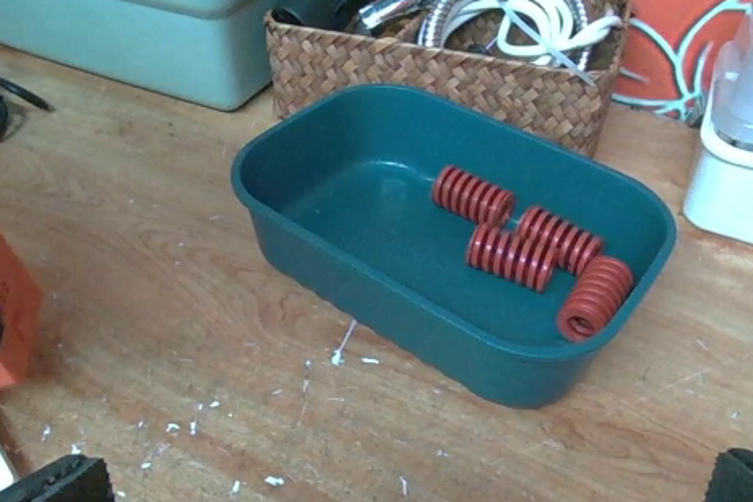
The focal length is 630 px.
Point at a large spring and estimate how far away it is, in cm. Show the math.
Position in the image: (526, 260)
Edges: (472, 241), (552, 271)
Size in the image = √((552 - 472)² + (271 - 241)²) = 85 px
True size ≈ 5.2 cm
Distance = focal length × true size / size in the image = 630 × 5.2 / 85 = 38.5 cm
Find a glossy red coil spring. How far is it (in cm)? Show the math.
Position in the image: (464, 194)
Edges: (435, 180), (510, 215)
Size in the image = √((510 - 435)² + (215 - 180)²) = 83 px
True size ≈ 5.6 cm
Distance = focal length × true size / size in the image = 630 × 5.6 / 83 = 42.5 cm
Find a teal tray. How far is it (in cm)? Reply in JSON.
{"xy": [335, 182], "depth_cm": 45.7}
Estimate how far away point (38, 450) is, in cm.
30.8
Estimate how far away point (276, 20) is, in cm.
47.7
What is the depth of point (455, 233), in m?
0.429
